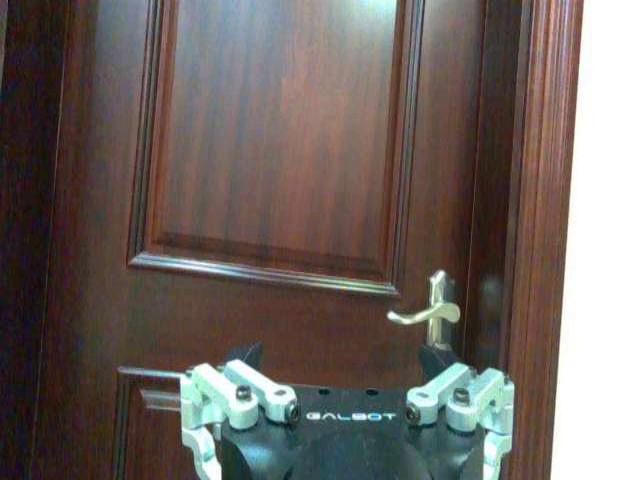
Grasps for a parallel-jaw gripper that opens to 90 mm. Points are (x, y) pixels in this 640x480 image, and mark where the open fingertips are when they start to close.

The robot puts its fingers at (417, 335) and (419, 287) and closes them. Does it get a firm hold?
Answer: Yes

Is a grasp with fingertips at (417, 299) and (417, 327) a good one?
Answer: Yes

